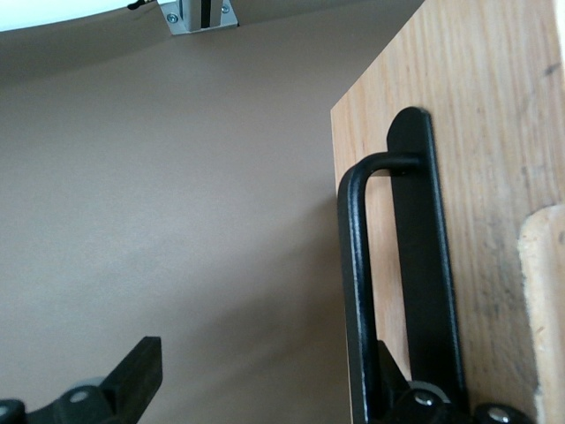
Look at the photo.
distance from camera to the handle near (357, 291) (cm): 11.9
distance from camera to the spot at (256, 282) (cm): 36.7
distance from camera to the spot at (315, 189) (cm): 39.9
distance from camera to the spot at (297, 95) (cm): 41.0
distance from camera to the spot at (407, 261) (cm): 14.6
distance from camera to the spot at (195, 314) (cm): 34.8
